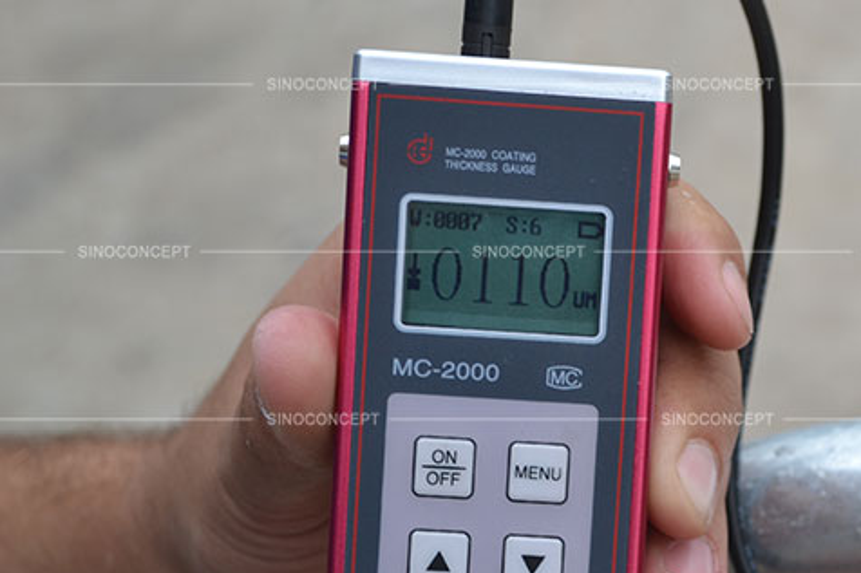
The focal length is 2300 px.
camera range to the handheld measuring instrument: 383 mm
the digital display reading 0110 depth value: 385 mm
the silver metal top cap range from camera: 381 mm
